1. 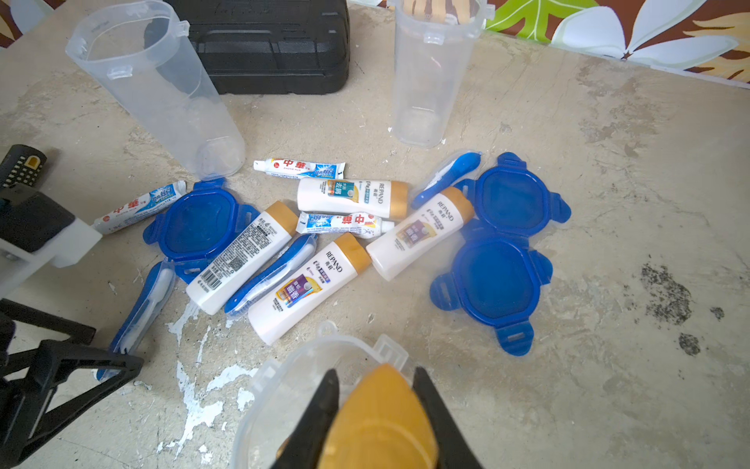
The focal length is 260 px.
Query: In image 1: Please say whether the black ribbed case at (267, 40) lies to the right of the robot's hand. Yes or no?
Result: No
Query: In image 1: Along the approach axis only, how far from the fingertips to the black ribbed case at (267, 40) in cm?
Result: Around 31.3 centimetres to go.
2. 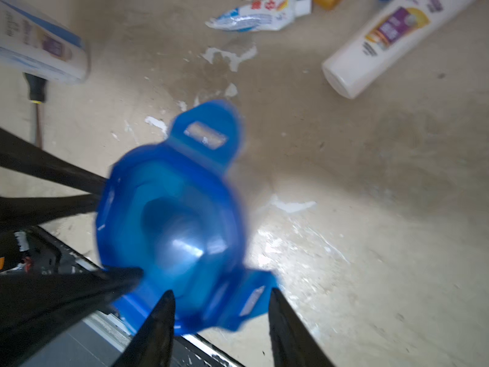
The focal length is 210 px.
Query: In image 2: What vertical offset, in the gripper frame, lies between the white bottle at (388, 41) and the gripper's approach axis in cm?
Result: Offset is 10.8 centimetres up.
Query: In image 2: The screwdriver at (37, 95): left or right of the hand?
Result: That's left.
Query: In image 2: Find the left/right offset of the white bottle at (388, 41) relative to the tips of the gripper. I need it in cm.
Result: 12.9 centimetres to the right.
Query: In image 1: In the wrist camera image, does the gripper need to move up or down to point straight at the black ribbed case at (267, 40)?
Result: Up in the wrist-cam view.
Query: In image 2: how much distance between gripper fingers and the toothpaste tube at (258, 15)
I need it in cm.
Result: The gap is 23.4 centimetres.
